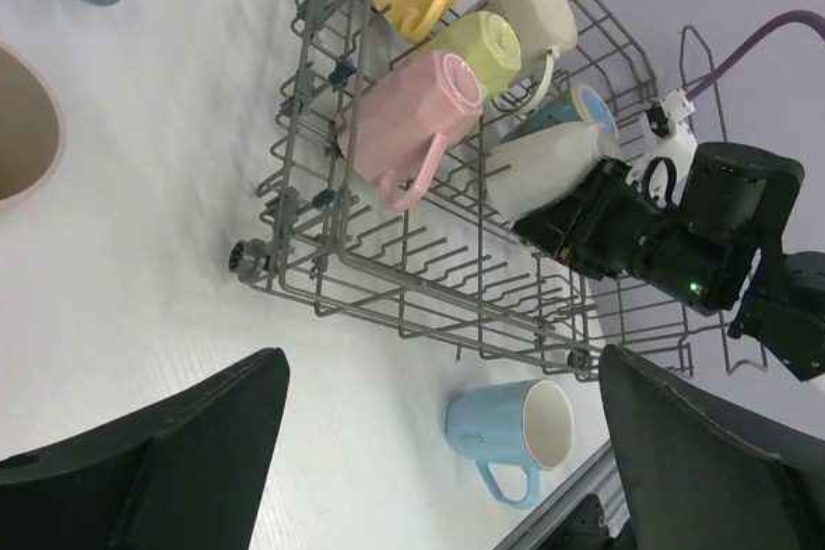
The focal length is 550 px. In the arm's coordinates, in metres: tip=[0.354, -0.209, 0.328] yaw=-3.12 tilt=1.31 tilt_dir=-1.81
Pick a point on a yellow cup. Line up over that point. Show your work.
Yellow cup: at (481, 37)
Spot straight below the gripper: (125, 428)
Gap right in the picture ≈ 0.183 m
Gap up in the picture ≈ 0.336 m
Picture right, in the arm's axes = (cos(yaw), sin(yaw)) = (cos(-3.12), sin(-3.12)) = (-1.000, -0.022)
Picture up, in the arm's axes = (-sin(yaw), cos(yaw)) = (0.022, -1.000)
Move = gap right × picture right + gap up × picture up = 0.183 × (-1.000, -0.022) + 0.336 × (0.022, -1.000) = (-0.176, -0.340) m
New position = tip + move = (0.354, -0.209) + (-0.176, -0.340) = (0.178, -0.549) m
Distance to move = √((-0.176)² + (-0.340)²) = 0.383 m
Lined up already (within 0.02 m)? 0.383 ≥ 0.02, so no
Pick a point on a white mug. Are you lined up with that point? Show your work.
White mug: at (534, 170)
Spot straight below the gripper: (125, 428)
Gap right in the picture ≈ 0.266 m
Gap up in the picture ≈ 0.241 m
Picture right, in the arm's axes = (cos(yaw), sin(yaw)) = (cos(-3.12), sin(-3.12)) = (-1.000, -0.022)
Picture up, in the arm's axes = (-sin(yaw), cos(yaw)) = (0.022, -1.000)
Move = gap right × picture right + gap up × picture up = 0.266 × (-1.000, -0.022) + 0.241 × (0.022, -1.000) = (-0.261, -0.247) m
New position = tip + move = (0.354, -0.209) + (-0.261, -0.247) = (0.093, -0.456) m
Distance to move = √((-0.261)² + (-0.247)²) = 0.359 m
Lined up (within 0.02 m)? 0.359 ≥ 0.02, so no
